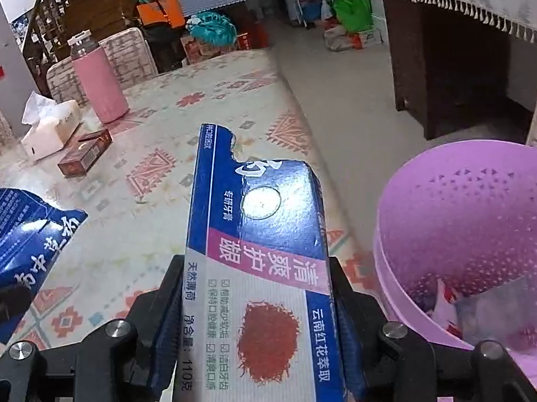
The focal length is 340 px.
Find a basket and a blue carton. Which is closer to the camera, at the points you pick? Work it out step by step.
Basket: at (502, 237), depth ≈ 26.6 cm
Blue carton: at (259, 292), depth ≈ 9.5 cm
Comparison: 9.5 < 26.6
Answer: blue carton
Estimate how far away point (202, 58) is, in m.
2.63
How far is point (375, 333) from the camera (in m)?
0.07
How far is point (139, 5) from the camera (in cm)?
243.7
